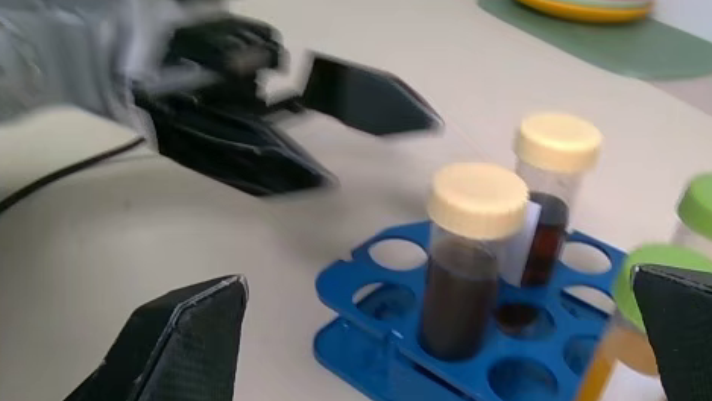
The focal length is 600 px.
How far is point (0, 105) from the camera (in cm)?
26.1
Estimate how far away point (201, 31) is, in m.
0.236
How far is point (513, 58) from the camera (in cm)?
63.9
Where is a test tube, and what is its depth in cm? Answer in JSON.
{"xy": [478, 201], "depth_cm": 18.6}
